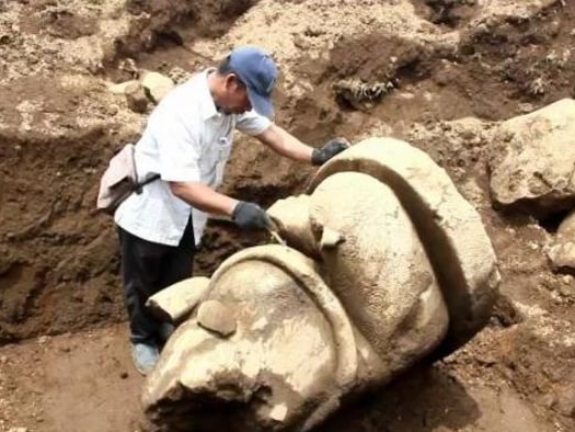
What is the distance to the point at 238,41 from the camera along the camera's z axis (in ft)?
18.8

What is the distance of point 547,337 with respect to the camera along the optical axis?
14.4 ft

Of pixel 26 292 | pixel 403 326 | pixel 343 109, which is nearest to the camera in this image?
pixel 403 326

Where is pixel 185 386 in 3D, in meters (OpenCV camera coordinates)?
(-0.33, 0.55, 3.33)

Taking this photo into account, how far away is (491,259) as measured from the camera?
3.60 meters

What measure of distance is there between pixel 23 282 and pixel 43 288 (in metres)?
0.10

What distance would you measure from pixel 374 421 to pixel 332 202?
0.90 m

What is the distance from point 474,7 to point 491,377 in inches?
98.7

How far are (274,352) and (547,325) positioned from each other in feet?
5.13

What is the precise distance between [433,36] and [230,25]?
115 centimetres

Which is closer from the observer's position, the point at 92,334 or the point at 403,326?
the point at 403,326

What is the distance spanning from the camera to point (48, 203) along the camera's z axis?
4759 mm

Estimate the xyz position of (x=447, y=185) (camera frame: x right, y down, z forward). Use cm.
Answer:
(56, -11, 359)

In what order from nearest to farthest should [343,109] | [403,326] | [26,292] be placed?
[403,326] < [26,292] < [343,109]

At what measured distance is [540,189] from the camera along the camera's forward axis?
485cm

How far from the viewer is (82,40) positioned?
5.36 meters

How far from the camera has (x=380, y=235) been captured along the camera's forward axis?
3.50 meters

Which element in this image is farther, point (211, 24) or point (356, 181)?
point (211, 24)

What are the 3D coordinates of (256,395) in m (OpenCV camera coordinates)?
(-0.10, 0.59, 3.38)

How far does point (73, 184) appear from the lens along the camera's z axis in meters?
4.81

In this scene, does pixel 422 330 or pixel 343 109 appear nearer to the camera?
pixel 422 330

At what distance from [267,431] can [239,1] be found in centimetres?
315

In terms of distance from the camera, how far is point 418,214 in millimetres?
3561
